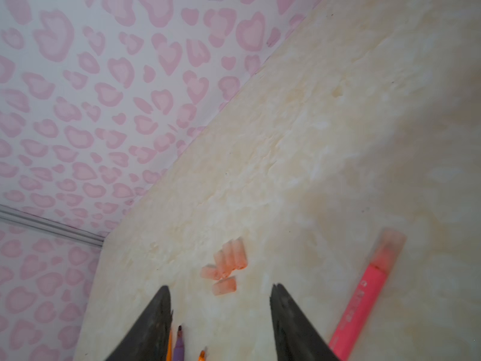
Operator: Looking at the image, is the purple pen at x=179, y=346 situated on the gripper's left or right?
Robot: Left.
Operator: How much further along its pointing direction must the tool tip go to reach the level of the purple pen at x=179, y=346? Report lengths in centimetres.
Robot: Roughly 10.4 centimetres.
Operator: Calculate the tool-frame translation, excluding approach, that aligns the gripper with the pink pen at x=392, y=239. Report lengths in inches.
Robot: Right: 6.3 inches and down: 1.6 inches.
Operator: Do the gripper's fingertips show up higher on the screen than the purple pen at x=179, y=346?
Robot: Yes.
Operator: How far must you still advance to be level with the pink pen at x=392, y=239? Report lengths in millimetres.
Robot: Roughly 80 millimetres.
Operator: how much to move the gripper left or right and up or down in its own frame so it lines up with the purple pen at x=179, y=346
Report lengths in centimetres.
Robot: Left: 5.6 centimetres and down: 25.2 centimetres.
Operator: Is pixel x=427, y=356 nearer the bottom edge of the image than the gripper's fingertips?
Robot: Yes.
